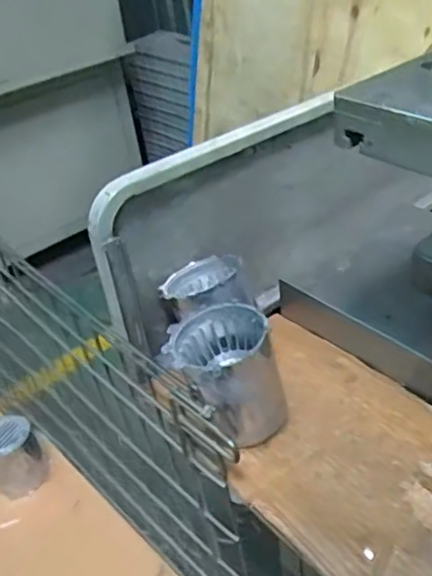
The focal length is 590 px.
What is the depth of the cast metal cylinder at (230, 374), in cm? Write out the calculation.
Edges: (186, 318), (285, 424)
Real span ~ 14.6 cm
Span in pixels = sqrt((285 - 186)**2 + (424 - 318)**2) = 145 px
Distance = focal length * real span / span in pixels = 590 * 14.6 / 145 = 59.4 cm
